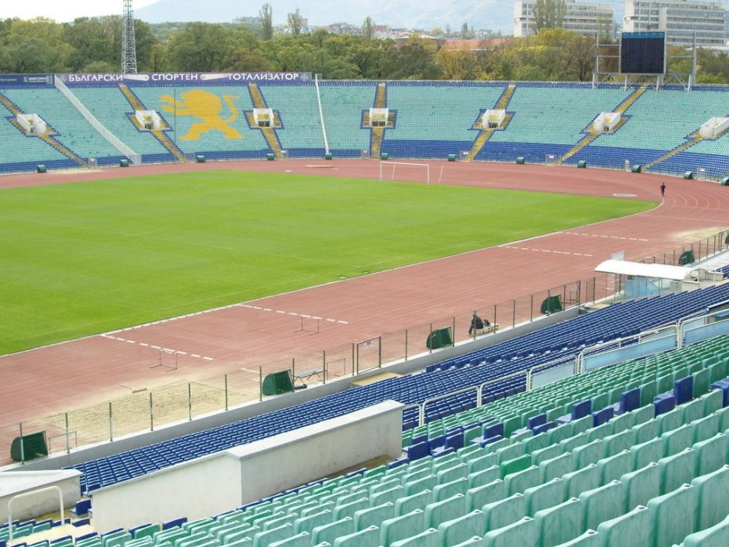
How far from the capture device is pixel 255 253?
4894 cm

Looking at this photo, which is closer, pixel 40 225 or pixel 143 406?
pixel 143 406

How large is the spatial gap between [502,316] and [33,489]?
21234 millimetres

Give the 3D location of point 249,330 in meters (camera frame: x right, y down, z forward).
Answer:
(-3.90, 1.94, 34.85)

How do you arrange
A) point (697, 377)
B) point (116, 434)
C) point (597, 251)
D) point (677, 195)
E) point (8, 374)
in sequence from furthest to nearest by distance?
point (677, 195) → point (597, 251) → point (8, 374) → point (116, 434) → point (697, 377)

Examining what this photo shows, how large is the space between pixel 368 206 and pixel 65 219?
18.4m

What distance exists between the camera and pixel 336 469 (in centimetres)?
1715

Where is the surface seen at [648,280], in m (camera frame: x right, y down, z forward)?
(10.71, 0.28, 39.08)

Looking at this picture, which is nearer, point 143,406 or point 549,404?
point 549,404

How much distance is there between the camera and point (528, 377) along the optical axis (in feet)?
78.0

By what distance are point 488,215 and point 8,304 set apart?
103ft

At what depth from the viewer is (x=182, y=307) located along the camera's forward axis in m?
38.2

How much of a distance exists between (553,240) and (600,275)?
909 centimetres

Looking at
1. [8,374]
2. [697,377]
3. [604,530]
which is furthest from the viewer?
[8,374]

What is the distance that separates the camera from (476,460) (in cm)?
1345

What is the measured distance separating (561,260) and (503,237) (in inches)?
258

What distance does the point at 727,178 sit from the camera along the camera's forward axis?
253 ft

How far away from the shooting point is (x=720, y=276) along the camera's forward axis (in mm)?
38488

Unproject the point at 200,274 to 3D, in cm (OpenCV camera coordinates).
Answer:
(-699, 5, 4394)

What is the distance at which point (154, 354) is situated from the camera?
32.3 metres

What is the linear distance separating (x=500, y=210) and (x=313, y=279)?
76.1 ft

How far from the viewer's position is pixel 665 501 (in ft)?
26.2

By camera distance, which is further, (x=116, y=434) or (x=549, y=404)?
(x=116, y=434)
